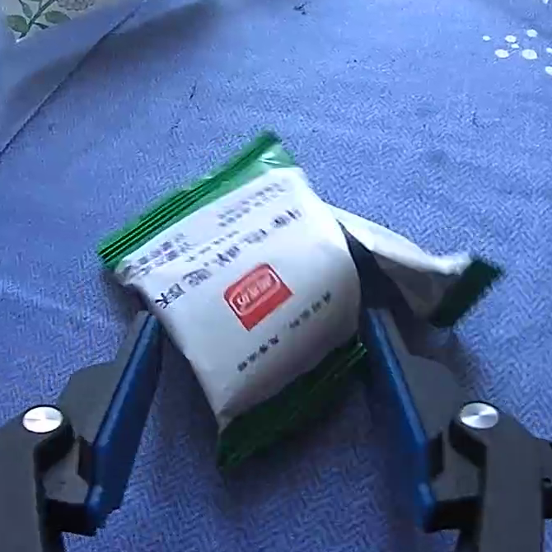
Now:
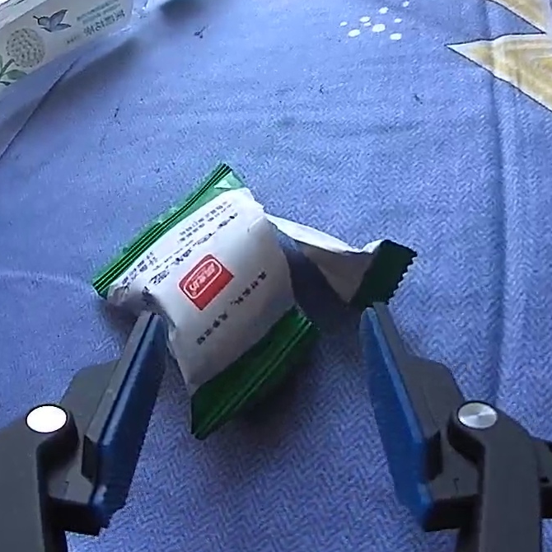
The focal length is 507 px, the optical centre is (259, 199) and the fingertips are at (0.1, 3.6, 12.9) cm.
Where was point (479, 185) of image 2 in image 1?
out of view
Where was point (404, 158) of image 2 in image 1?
out of view
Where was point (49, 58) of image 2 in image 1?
[102, 3]
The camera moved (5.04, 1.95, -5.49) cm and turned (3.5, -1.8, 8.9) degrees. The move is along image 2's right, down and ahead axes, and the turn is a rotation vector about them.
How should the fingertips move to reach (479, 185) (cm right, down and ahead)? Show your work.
In image 1: out of view, so can't triangulate
Estimated depth ≈ 16.3 cm
Right of the camera ≈ 7.5 cm
Down from the camera ≈ -0.5 cm
Offset = (right, down, depth) - fingertips = (7.5, -0.5, 16.3) - (0.1, 3.6, 12.9) = (7.4, -4.1, 3.4) cm
Would closing now pinch that exact spot? no
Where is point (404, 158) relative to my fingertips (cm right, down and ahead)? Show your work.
In image 1: out of view, so can't triangulate
Estimated depth ≈ 18.2 cm
Right of the camera = (x - centre x) × depth / focal length = (404 - 259) × 18.2 / 507 = 5.2 cm
Down from the camera = (y - centre y) × depth / focal length = (158 - 199) × 18.2 / 507 = -1.5 cm
Offset = (right, down, depth) - fingertips = (5.2, -1.5, 18.2) - (0.1, 3.6, 12.9) = (5.1, -5.1, 5.3) cm
Would closing now pinch that exact spot? no
